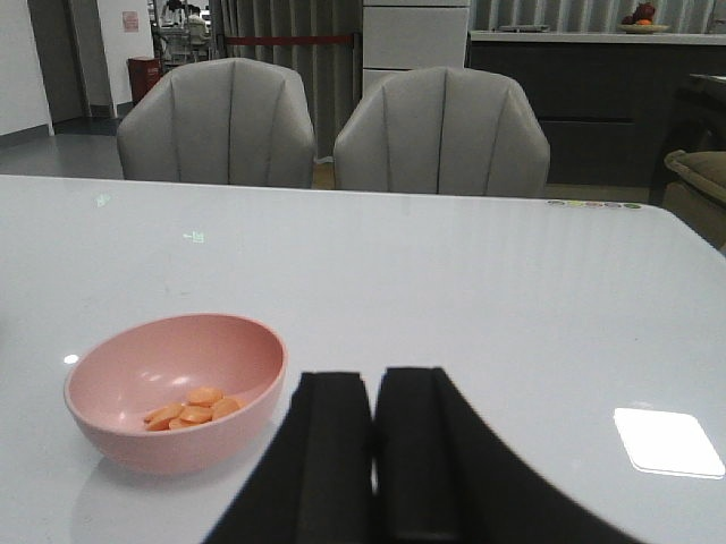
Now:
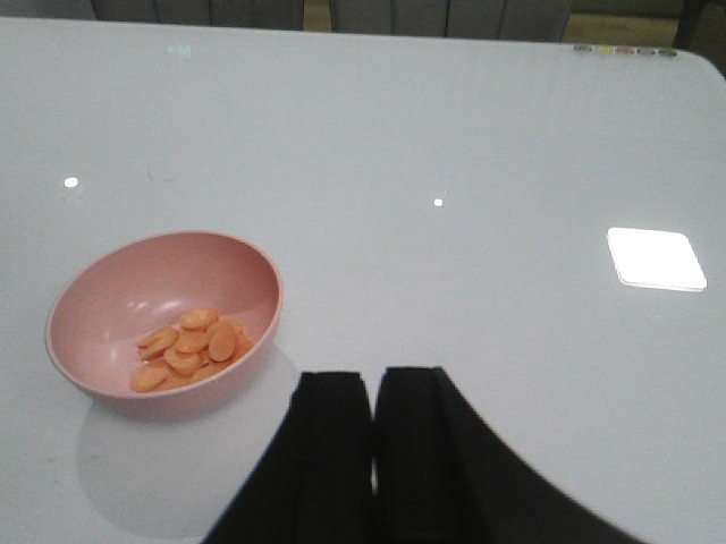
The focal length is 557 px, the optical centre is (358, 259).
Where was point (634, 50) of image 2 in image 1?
[602, 204]
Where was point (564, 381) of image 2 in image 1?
[561, 456]
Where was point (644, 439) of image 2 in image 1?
[645, 507]
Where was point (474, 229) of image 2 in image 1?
[467, 332]
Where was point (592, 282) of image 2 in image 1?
[581, 375]
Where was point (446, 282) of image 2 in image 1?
hidden
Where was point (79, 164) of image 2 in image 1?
[102, 282]
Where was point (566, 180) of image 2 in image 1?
[549, 296]
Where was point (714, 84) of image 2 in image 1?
[676, 228]
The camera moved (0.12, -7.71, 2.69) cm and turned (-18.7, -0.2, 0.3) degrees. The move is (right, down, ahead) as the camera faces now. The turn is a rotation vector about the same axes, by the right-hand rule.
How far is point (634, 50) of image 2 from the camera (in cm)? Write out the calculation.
In image 1: (602, 204)
Lens distortion: small
Without the rotation = (602, 204) rotated by (18.7, 0.2, -0.3) degrees = (626, 5)
Shift in y = 5 - 50 = -45 px
Pixels from centre = 5 - 259 = -254 px
Depth = (focal length * move down - pixels from centre * move ahead) / shift = (557 * (-7.71) - (-254) * 2.69) / (-45) = (-4294.47 - (-683.26)) / (-45) = -3611.21 / (-45) = 80.2 cm
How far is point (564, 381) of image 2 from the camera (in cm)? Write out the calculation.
In image 1: (561, 456)
Lens distortion: small
Without the rotation = (561, 456) rotated by (18.7, 0.2, -0.3) degrees = (552, 266)
Shift in y = 266 - 381 = -115 px
Pixels from centre = 266 - 259 = 7 px
Depth = (focal length * move down - pixels from centre * move ahead) / shift = (557 * (-7.71) - 7 * 2.69) / (-115) = (-4294.47 - 18.83) / (-115) = -4313.3 / (-115) = 37.5 cm
